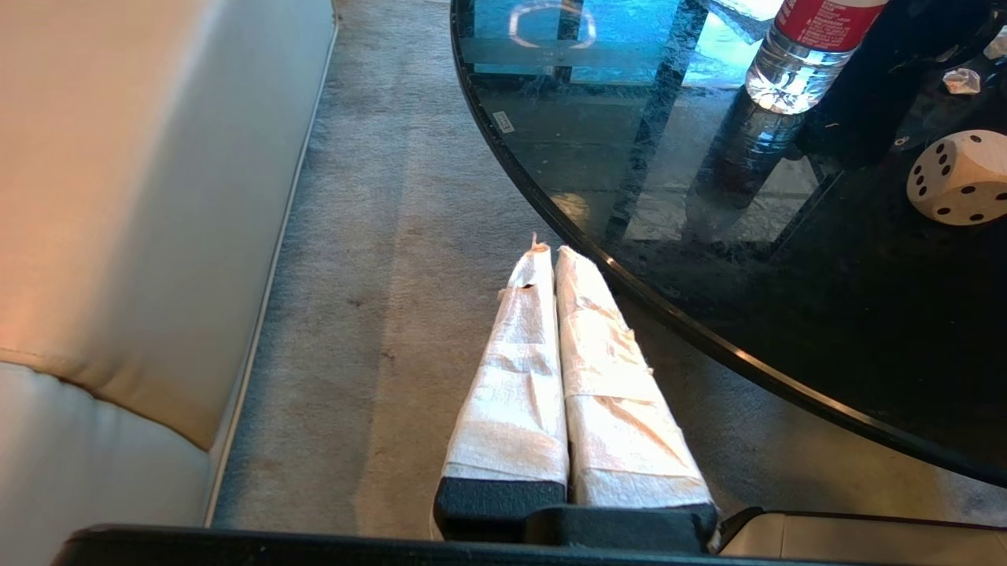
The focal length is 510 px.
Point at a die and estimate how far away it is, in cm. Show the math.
Position in the image: (956, 185)
Edges: (956, 133), (956, 225)
Apparent size = 225 - 133 = 92 px
True size ≈ 6.4 cm
Depth = focal length * true size / apparent size = 510 * 6.4 / 92 = 35.5 cm
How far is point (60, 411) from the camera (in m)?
0.328
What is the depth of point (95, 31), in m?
0.452
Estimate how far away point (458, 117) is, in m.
1.034
